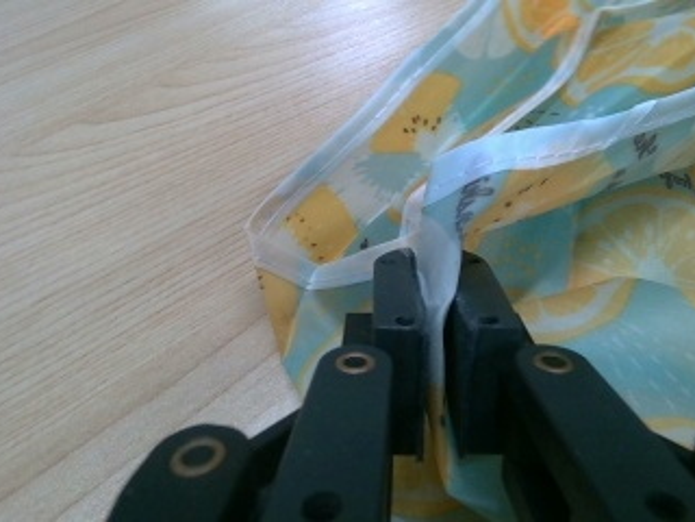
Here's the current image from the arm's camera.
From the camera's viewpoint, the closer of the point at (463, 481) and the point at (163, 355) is the point at (463, 481).
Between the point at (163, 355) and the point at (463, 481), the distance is 3.3 inches.
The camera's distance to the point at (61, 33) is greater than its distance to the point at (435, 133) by 1.9 inches.
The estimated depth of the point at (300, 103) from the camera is 6.7 inches.
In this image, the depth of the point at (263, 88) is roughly 6.9 inches.
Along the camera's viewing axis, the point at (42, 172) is 6.4 inches out.
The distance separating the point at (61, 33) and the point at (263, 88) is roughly 3.7 inches.
